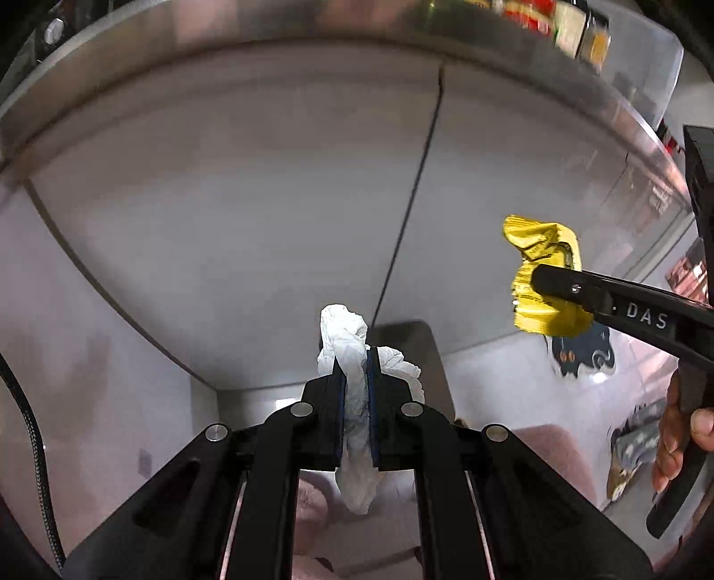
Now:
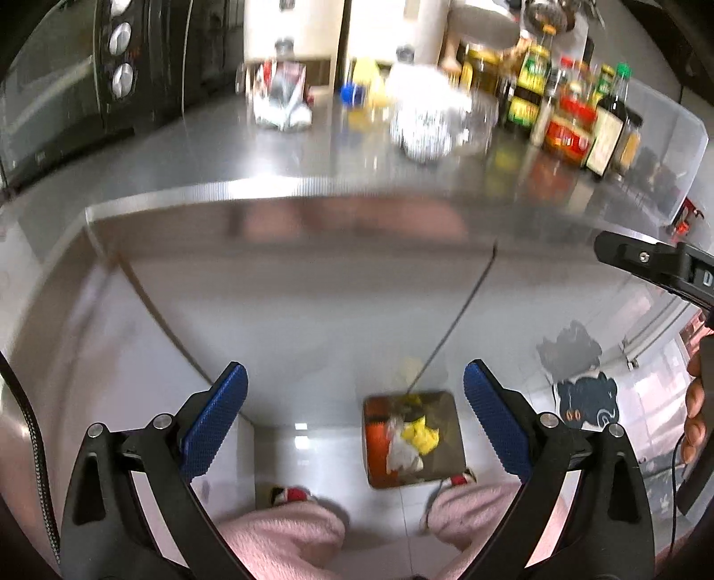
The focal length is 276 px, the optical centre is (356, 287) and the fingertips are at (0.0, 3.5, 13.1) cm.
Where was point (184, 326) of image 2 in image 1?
[97, 257]
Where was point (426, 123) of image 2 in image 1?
out of view
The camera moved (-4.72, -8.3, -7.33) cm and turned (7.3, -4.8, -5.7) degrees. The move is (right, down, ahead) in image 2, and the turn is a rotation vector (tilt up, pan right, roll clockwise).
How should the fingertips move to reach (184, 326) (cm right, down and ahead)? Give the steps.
Same point in image 1: (97, 257)
Lens distortion: too large to triangulate
Estimated depth: about 28.1 cm
Right of the camera: about -20.7 cm
Down from the camera: about 4.7 cm
From the fingertips = (right, down, depth) - fingertips = (-20.7, 4.7, 28.1) - (0.0, 3.5, 13.1) = (-20.7, 1.2, 15.0) cm
Is that point where the fingertips would close? no
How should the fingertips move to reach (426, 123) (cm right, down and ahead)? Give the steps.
Same point in image 1: out of view, so can't triangulate
Estimated depth: about 18.5 cm
Right of the camera: about 5.5 cm
Down from the camera: about -12.9 cm
From the fingertips = (right, down, depth) - fingertips = (5.5, -12.9, 18.5) - (0.0, 3.5, 13.1) = (5.5, -16.4, 5.4) cm
Is that point where the fingertips would close? no
